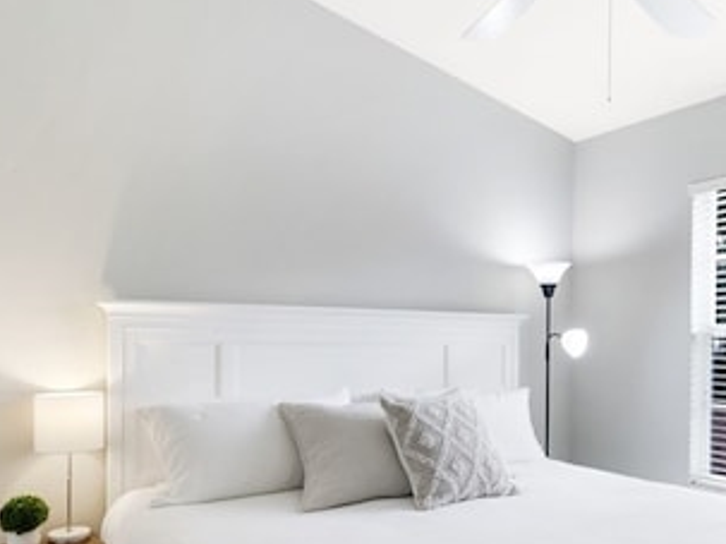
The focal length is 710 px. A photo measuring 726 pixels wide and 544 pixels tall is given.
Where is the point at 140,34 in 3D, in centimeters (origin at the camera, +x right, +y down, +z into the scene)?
(-85, -92, 313)

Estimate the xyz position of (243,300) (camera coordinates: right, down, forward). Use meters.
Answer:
(-0.50, 0.14, 3.22)

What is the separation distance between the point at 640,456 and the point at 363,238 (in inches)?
74.0

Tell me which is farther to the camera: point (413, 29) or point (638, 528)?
point (413, 29)

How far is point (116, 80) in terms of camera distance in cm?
308

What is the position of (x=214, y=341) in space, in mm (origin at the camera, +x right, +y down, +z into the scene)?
(-594, 302, 3046)

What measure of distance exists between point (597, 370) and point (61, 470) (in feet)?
8.95

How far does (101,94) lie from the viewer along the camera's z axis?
305 centimetres

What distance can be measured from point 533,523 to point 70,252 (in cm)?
202

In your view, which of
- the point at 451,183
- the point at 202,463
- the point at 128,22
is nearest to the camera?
the point at 202,463

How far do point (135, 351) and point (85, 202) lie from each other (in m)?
0.60

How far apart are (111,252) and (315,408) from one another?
1.04m

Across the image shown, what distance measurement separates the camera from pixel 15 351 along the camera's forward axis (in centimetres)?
281

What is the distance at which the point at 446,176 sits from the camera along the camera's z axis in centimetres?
381

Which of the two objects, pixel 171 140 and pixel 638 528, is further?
pixel 171 140

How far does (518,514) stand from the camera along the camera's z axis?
215cm

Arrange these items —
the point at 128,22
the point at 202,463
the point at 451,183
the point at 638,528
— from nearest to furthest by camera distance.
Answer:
the point at 638,528 → the point at 202,463 → the point at 128,22 → the point at 451,183

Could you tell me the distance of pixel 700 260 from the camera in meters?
3.41

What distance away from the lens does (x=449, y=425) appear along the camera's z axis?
8.13 ft

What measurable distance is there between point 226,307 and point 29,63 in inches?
43.9

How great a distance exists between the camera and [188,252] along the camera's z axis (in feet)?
10.3

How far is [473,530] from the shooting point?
6.55 ft

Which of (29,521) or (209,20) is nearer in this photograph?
(29,521)
